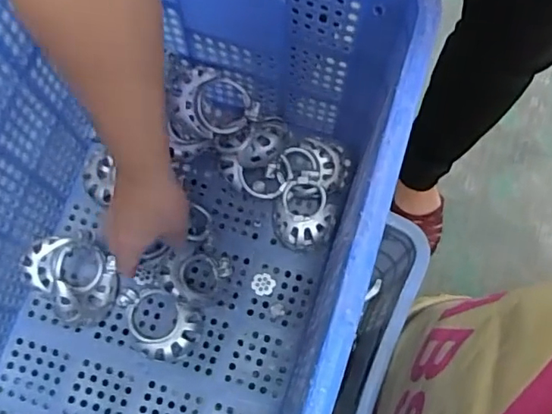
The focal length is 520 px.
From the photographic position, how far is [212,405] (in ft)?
1.836

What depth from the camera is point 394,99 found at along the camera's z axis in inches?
14.39

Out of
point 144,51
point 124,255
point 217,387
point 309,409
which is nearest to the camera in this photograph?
point 309,409

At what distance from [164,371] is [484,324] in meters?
0.348

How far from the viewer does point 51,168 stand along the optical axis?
579 millimetres

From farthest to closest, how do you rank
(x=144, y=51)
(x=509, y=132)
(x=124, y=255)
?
(x=509, y=132), (x=124, y=255), (x=144, y=51)

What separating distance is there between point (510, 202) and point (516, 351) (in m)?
0.650

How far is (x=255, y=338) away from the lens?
58.7cm

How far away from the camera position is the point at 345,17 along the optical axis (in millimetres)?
455

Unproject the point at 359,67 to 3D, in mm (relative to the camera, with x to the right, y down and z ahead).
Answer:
(80, -129, 509)

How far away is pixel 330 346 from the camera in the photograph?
0.312m

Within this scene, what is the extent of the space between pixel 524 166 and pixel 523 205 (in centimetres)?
7.6

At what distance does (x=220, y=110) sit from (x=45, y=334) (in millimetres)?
335

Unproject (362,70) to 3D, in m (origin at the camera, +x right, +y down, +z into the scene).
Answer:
(0.083, -0.127, 0.511)

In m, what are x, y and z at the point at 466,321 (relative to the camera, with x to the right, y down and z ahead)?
(0.173, 0.105, 0.462)

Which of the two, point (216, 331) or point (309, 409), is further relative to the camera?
point (216, 331)

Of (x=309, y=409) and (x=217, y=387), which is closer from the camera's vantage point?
(x=309, y=409)

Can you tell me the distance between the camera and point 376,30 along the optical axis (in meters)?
0.453

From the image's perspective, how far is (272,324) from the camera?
591mm

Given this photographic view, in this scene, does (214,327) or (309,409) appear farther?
(214,327)

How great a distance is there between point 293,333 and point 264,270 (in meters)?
0.081

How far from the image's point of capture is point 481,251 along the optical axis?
36.01 inches

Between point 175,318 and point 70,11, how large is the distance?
370 mm
